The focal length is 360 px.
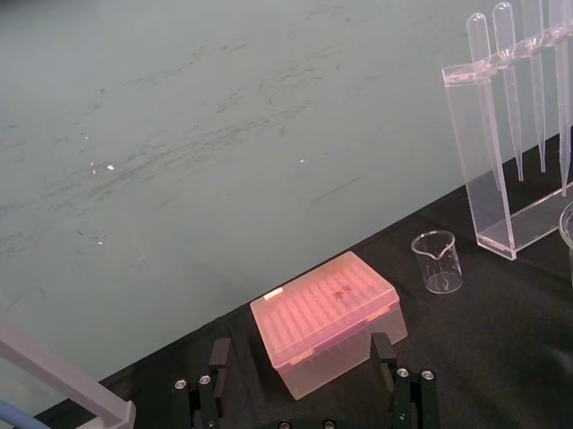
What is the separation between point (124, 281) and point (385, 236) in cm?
45.9

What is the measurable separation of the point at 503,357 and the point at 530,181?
26.1 centimetres

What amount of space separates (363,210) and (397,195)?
3.34 inches

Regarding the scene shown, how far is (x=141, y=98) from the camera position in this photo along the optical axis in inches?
21.70

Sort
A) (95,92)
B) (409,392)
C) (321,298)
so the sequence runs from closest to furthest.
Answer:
(409,392), (321,298), (95,92)

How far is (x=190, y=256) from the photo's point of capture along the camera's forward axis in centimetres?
64.9

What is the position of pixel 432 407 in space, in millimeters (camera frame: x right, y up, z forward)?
(51, -69, 126)

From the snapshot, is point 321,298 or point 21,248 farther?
point 21,248

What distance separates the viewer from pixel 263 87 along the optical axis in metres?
0.603

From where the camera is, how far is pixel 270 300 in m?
0.354

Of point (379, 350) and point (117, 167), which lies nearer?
point (379, 350)

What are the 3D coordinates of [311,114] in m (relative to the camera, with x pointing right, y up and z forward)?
(0.039, 0.180, 0.641)

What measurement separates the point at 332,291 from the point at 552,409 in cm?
16.7

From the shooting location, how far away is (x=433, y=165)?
75.5 cm

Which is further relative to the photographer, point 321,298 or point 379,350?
point 321,298

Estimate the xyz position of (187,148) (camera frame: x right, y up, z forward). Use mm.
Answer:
(-170, 110, 593)

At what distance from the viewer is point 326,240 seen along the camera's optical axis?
726mm

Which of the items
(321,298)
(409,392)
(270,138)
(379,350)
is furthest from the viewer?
(270,138)

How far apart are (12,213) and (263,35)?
48.6cm

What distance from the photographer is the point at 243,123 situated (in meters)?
0.609

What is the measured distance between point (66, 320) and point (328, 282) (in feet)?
1.741

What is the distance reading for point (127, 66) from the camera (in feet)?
1.754

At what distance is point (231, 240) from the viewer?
2.181 ft
